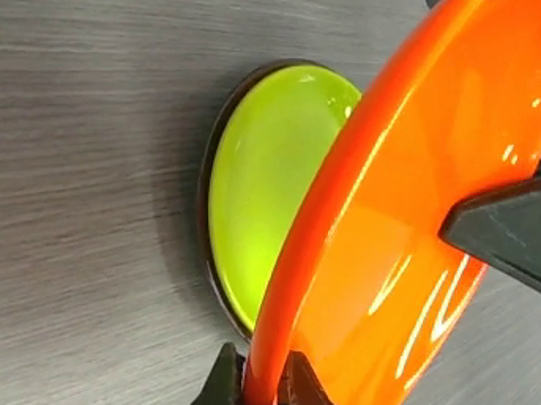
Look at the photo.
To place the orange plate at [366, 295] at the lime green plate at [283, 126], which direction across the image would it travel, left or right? left
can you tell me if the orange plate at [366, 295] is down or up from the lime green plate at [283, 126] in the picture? down
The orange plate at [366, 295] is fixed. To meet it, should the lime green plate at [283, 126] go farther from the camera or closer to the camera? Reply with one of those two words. closer
